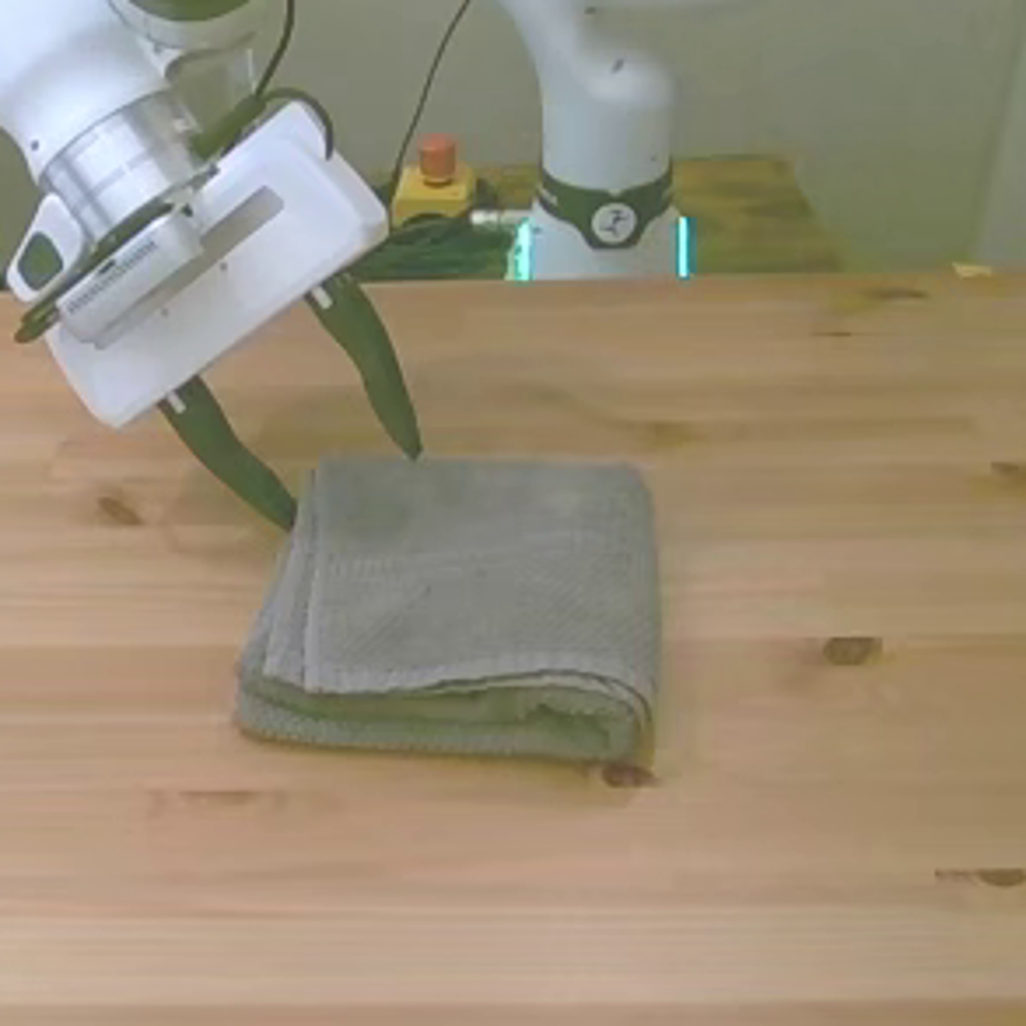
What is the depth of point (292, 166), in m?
0.665
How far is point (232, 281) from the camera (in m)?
0.695
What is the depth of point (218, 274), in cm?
69.7
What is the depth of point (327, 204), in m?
0.665
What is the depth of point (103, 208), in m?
0.677
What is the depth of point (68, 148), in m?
0.673
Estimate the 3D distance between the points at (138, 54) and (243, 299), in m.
0.135
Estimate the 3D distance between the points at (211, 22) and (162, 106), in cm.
5.1
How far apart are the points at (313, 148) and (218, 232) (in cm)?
6.6
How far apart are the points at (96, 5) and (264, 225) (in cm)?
13.9
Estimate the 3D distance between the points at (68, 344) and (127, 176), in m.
0.112
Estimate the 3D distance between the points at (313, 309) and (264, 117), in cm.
9.8
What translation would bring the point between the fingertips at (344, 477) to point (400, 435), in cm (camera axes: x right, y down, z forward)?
3.0, -2.3, -3.1
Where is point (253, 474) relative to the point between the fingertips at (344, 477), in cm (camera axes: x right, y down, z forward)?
-4.9, -0.1, 0.8
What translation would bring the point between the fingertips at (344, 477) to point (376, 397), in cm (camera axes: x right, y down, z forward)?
1.7, -4.3, -3.3
